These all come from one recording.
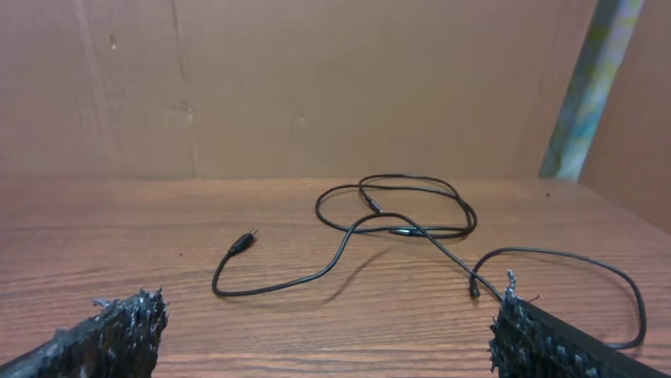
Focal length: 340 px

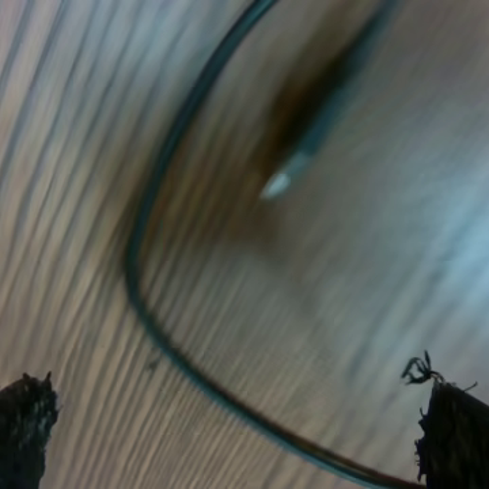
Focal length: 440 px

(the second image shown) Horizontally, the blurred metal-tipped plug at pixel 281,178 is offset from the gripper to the right.
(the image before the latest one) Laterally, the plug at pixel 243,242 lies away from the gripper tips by 113 mm left.
